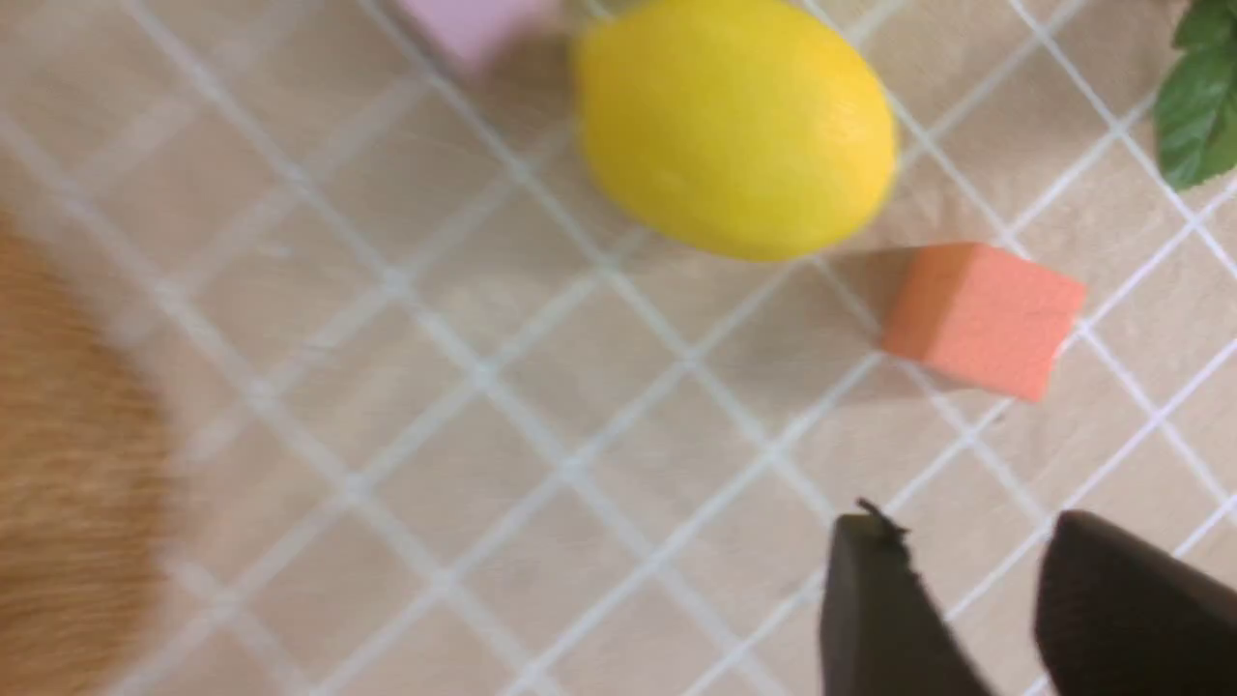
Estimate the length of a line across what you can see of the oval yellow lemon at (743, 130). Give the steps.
Real size ≈ 7.1 cm
Edge pixels: (582, 130), (895, 130)
Size in pixels = 895 - 582 = 313 px
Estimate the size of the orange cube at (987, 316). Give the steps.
Real size ≈ 4.5 cm
Edge pixels: (903, 285), (1059, 344)
Size in pixels = √((1059 - 903)² + (344 - 285)²) = 167 px
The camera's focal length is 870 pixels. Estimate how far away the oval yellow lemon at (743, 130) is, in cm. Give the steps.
Depth = focal length × real size / size in pixels = 870 × 7.1 / 313 = 19.7 cm
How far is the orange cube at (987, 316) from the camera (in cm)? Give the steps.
Depth = focal length × real size / size in pixels = 870 × 4.5 / 167 = 23.4 cm
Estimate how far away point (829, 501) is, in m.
0.26
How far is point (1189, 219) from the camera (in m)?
0.27
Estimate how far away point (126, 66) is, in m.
0.24
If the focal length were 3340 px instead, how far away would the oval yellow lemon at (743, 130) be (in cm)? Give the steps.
Depth = focal length × real size / size in pixels = 3340 × 7.1 / 313 = 75.8 cm
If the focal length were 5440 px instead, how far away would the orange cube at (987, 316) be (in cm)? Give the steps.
Depth = focal length × real size / size in pixels = 5440 × 4.5 / 167 = 146.6 cm
